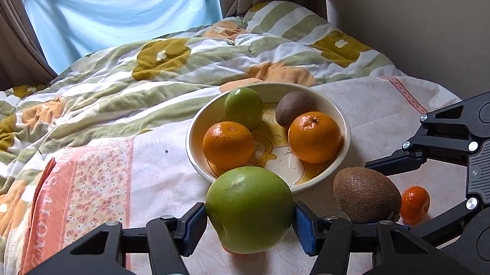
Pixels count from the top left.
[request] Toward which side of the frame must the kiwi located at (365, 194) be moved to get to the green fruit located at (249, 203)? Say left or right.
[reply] Left
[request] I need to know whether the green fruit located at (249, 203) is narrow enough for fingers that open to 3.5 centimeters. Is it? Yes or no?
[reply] No
